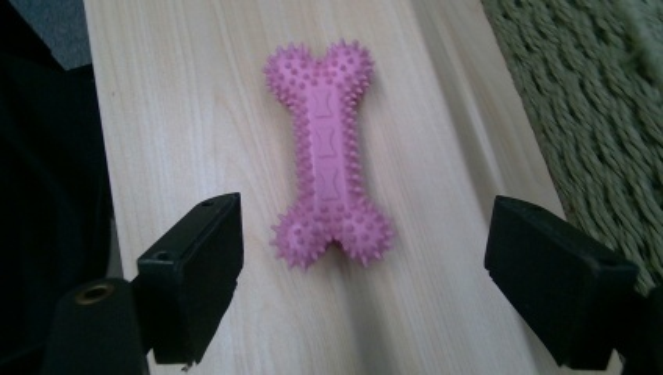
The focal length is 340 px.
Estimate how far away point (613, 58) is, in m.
0.138
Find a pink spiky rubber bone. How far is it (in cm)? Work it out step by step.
Pixel: (318, 86)
Endpoints: (323, 56), (333, 242)
Apparent span = sqrt((333 - 323)^2 + (242 - 56)^2) = 186 px
Actual span ≈ 9.5 cm
Depth = focal length * actual span / apparent span = 340 * 9.5 / 186 = 17.4 cm
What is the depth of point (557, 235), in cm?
7.3
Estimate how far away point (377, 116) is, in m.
0.196
